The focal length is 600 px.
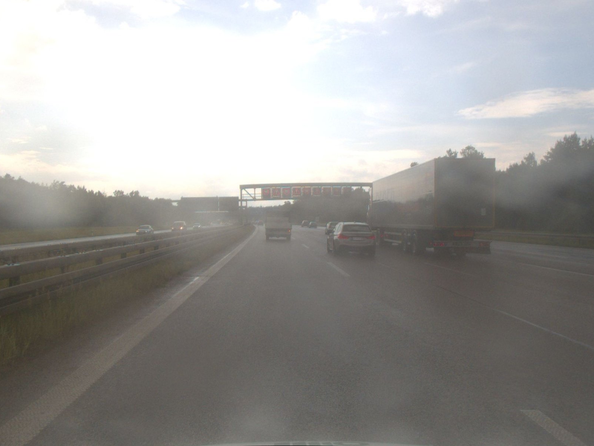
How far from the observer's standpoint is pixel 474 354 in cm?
716

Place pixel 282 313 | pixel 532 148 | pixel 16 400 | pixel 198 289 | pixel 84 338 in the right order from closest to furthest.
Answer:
pixel 16 400 < pixel 84 338 < pixel 282 313 < pixel 198 289 < pixel 532 148

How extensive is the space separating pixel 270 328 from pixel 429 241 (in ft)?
53.4

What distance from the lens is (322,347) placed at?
7.46 meters

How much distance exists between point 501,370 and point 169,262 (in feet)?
43.8

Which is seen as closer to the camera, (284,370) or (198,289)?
(284,370)

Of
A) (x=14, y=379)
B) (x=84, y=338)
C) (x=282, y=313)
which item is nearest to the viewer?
(x=14, y=379)

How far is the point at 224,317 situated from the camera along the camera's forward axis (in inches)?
386

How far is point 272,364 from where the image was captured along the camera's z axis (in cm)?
652

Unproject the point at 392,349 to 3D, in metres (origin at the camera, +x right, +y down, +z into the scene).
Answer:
(1.16, 1.47, 7.29)

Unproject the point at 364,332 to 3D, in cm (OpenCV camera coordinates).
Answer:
(95, 147, 845)

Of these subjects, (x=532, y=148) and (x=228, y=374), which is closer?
(x=228, y=374)

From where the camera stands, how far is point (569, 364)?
6672 mm

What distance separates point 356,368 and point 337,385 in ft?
2.48

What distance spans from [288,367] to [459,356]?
6.82ft

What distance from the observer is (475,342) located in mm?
7742

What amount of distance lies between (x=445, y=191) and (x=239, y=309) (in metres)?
15.0

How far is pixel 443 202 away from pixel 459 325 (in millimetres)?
14936

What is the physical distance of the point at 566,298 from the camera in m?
12.4

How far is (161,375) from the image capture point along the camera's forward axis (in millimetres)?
6069

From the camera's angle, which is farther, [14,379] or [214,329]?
[214,329]

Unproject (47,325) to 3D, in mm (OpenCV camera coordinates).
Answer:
(-3175, 1238, 7604)

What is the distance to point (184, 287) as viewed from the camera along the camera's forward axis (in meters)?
14.1
